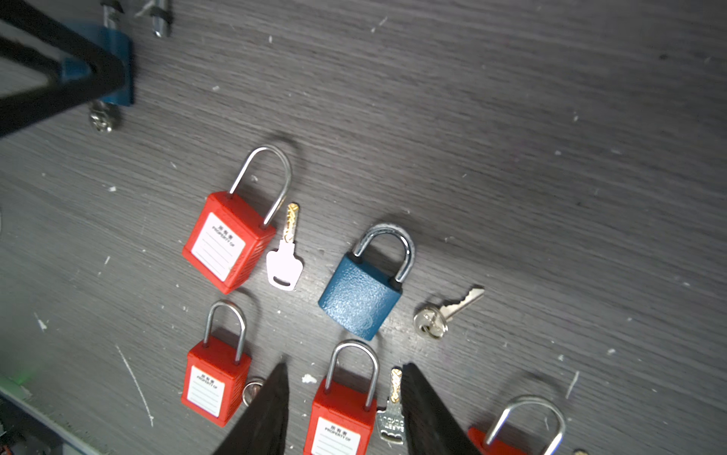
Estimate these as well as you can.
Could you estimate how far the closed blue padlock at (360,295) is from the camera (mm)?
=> 140
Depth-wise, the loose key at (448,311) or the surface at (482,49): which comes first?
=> surface at (482,49)
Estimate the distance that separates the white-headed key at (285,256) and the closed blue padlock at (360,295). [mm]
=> 54
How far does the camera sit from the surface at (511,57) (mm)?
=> 113
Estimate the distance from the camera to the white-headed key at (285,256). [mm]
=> 161
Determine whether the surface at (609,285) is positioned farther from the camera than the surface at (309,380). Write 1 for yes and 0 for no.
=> 0
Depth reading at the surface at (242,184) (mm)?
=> 160
